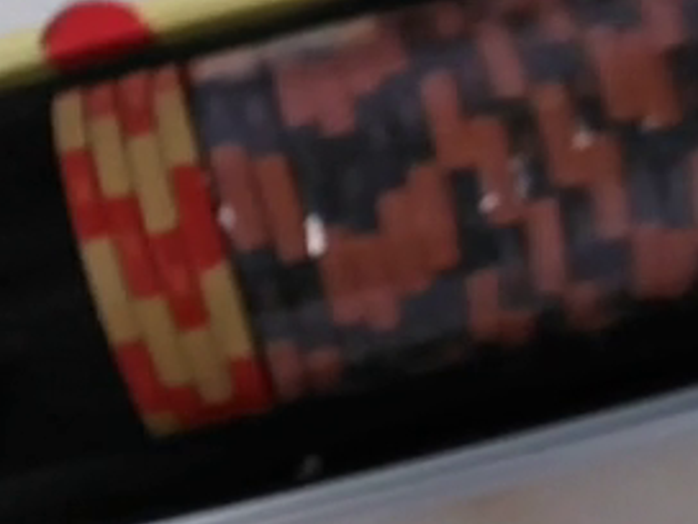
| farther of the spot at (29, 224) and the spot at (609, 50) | the spot at (29, 224) |
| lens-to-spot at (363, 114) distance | 13 cm |
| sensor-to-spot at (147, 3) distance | 14 cm |
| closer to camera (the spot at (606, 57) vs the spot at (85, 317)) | the spot at (606, 57) |
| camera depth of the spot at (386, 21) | 13 cm |
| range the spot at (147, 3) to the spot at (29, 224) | 3 cm |
